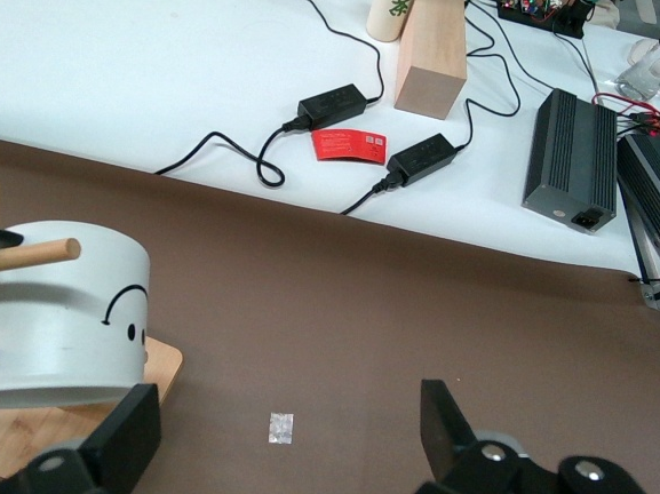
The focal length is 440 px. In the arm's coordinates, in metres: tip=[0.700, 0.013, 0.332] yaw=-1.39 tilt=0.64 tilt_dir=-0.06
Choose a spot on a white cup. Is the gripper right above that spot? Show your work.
White cup: pixel (63, 323)
Spot straight below the gripper: (256, 451)
Offset right in the image ~ -0.107 m
Offset up in the image ~ 0.039 m
Image right, in the arm's axes = (cos(yaw), sin(yaw)) = (cos(-1.39), sin(-1.39)) = (0.180, -0.984)
Image up, in the arm's axes = (-sin(yaw), cos(yaw)) = (0.984, 0.180)
Move = offset right * image right + offset up * image up = -0.107 * (0.180, -0.984) + 0.039 * (0.984, 0.180) = (0.019, 0.112) m
Target = tip + move = (0.700, 0.013) + (0.019, 0.112) = (0.719, 0.125) m
Length of the move = sqrt(0.019**2 + 0.112**2) = 0.114 m
Lined up (within 0.02 m)? 0.114 >= 0.02, so no
